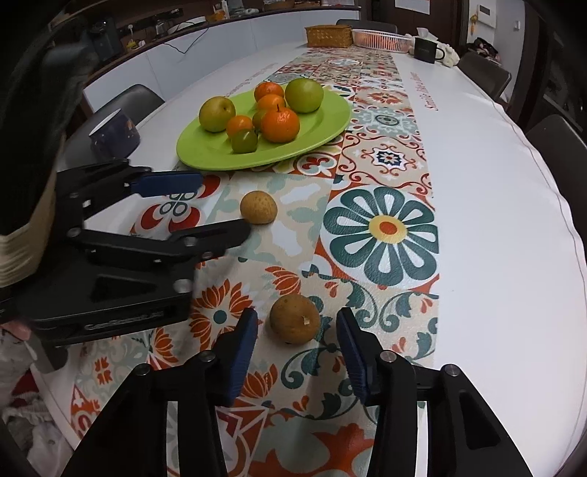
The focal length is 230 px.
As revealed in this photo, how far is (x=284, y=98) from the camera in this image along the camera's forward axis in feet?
0.840

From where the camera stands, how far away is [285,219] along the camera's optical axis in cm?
17.4

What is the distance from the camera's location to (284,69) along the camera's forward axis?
41.3 cm

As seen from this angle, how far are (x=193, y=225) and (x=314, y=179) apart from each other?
115mm

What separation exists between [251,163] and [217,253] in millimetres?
105

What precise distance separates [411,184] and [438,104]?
267 mm

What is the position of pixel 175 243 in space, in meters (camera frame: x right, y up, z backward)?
(-0.055, 0.004, -0.093)

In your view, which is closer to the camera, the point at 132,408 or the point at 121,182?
the point at 132,408

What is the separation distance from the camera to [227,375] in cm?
6.9

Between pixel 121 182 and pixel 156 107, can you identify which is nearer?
pixel 121 182

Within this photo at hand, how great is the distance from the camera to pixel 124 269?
79 millimetres

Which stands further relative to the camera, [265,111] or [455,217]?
[265,111]

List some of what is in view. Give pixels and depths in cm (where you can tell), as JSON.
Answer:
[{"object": "dark blue mug", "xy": [115, 133]}, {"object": "black mug", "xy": [425, 51]}, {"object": "wicker box", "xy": [328, 36]}, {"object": "green plate", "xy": [323, 124], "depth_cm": 21.7}, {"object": "white basket", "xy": [381, 38]}]

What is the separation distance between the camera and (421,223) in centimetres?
15.9

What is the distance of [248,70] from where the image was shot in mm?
458

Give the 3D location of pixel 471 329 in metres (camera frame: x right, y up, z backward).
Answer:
(0.120, -0.053, -0.114)

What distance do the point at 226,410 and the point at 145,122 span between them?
0.584 m

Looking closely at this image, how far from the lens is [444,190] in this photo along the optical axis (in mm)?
174
